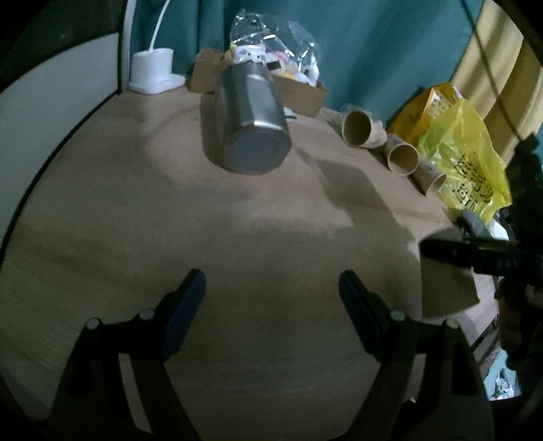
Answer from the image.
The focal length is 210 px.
What's the depth of the point at <380, 199> in this frame? Reply in plain English. -> 282 mm or so.
What's nearer the camera in this picture, the point at <187, 353> or the point at <159, 85>? Reply in plain English. -> It looks like the point at <187, 353> is nearer.
Of the point at <423, 167> and the point at <270, 94>, which lies nearer to the camera? Reply in plain English. -> Going with the point at <270, 94>.
How much distance lies between the point at <423, 167> and the point at <380, 199>, point to point? Reply in plain English. -> The distance is about 183 mm.
Looking at this photo, what's the depth of the point at <356, 183>? Reply in plain English. -> Maybe 283 mm.
